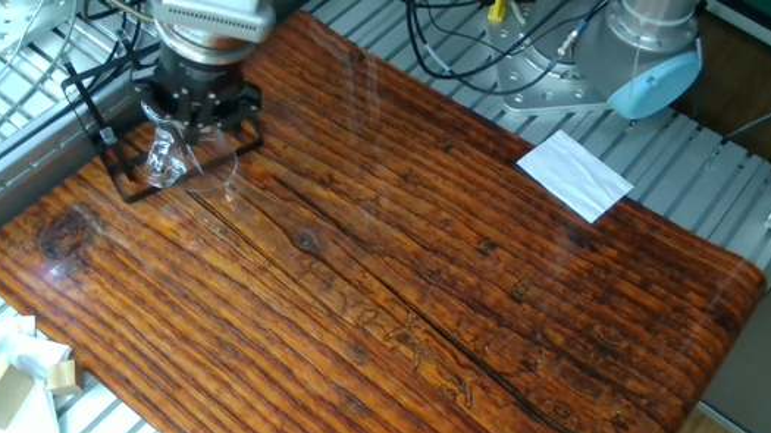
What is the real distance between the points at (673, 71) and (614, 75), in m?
0.072
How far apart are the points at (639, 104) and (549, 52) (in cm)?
17.9
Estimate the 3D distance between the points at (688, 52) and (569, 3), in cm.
17.1
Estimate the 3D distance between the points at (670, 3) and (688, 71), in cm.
11.5
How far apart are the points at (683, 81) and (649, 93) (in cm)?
6.0
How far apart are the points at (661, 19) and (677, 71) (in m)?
0.079
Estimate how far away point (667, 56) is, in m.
0.824
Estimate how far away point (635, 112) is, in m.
0.885
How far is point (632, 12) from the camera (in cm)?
80.2
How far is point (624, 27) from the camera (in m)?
0.822
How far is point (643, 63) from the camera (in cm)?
83.5
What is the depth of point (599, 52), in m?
0.876
